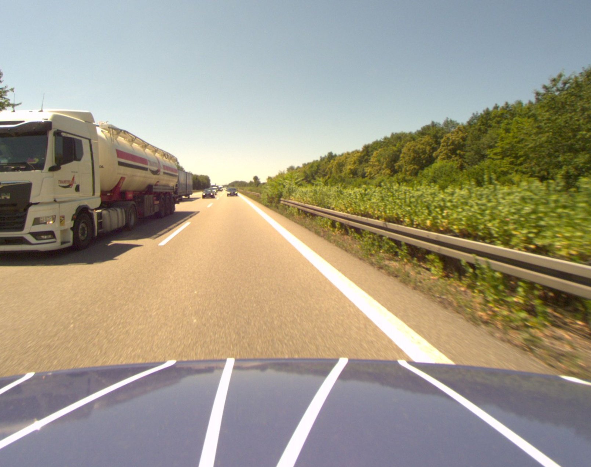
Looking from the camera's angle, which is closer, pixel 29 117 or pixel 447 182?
pixel 29 117

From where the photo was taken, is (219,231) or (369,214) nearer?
(369,214)

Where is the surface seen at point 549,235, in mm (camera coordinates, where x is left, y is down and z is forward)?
(-2762, -27, 4435)

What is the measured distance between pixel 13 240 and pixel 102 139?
4593 millimetres

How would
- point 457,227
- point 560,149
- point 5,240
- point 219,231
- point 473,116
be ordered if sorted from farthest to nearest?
point 473,116 > point 560,149 > point 219,231 > point 5,240 > point 457,227

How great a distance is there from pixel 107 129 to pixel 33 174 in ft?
13.5

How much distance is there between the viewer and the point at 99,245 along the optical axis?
9.23m

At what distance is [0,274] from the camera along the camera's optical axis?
6.01 m

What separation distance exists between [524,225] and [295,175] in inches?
758

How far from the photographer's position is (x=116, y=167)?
10009mm

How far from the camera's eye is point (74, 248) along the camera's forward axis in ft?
24.9

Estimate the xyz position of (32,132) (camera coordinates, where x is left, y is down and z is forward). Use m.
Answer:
(5.95, -2.23, 6.36)

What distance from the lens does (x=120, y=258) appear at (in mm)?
7538

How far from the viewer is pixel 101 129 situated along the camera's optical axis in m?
9.71

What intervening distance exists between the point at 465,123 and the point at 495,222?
81.7 meters

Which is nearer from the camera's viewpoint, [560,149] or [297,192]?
[297,192]

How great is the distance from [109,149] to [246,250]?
5.80m

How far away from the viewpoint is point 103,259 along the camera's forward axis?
24.4 ft

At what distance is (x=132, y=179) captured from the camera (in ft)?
39.0

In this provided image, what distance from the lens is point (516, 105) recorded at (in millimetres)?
59744

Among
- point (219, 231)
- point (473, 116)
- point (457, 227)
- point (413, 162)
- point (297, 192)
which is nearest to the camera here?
point (457, 227)

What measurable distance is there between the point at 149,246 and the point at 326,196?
6.23 metres

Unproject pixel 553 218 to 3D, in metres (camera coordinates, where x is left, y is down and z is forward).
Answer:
(-2.96, -0.23, 4.67)
